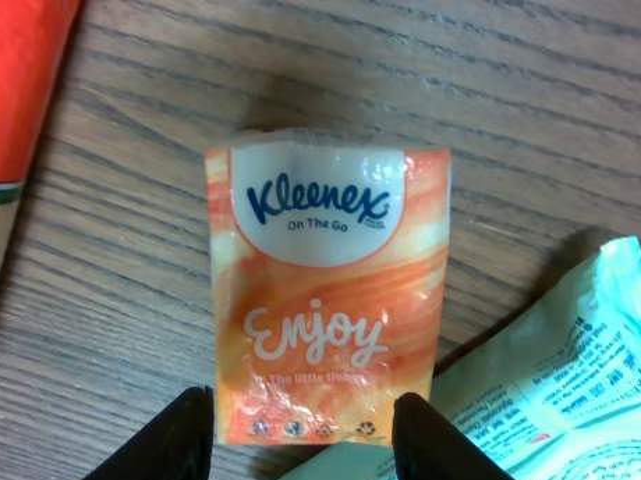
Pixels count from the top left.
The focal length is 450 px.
Query: the 3d offset from hand to the orange packet @ (330, 206) in hand frame
A) 0.5 centimeters right, 4.3 centimeters up, 1.0 centimeters forward B) 0.5 centimeters right, 4.3 centimeters down, 1.0 centimeters forward
Result: A
Query: How far must the jaws travel forward to reach the level of the teal packet @ (581, 398)? Measure in centimeters.
Result: 0.8 centimeters
Query: Align with the teal packet @ (581, 398): left or right?
A) right B) left
Result: A
